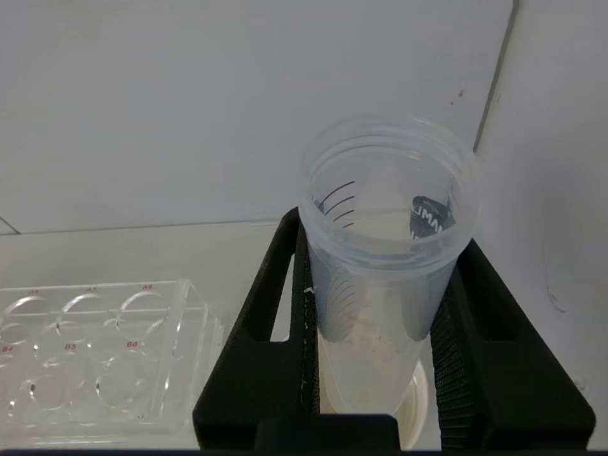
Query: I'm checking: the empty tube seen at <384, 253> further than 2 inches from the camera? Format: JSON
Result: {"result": true}
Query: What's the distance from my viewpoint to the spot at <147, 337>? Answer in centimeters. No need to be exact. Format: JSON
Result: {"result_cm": 24}
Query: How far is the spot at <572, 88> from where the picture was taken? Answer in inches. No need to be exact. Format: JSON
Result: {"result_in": 7}
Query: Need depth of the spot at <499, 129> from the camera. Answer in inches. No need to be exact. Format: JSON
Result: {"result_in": 10}
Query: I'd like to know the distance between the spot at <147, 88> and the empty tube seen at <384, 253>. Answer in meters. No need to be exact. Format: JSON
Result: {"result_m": 0.22}
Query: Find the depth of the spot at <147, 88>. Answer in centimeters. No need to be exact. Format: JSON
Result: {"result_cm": 27}
